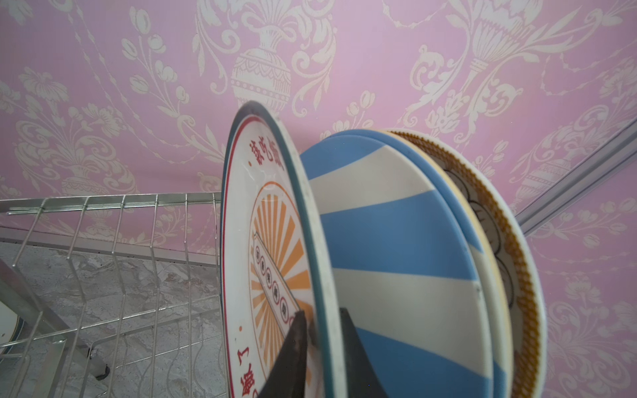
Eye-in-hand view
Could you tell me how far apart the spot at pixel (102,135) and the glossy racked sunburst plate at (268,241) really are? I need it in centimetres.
37.9 centimetres
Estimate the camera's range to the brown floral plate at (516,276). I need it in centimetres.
The camera is 9.4 centimetres from the brown floral plate at (516,276).
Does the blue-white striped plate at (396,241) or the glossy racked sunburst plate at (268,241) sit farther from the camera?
The glossy racked sunburst plate, it's more distant.
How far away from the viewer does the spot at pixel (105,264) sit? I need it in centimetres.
About 44.8 centimetres.
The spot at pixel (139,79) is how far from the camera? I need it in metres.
Close to 0.301 metres.
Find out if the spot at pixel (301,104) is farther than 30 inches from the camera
No
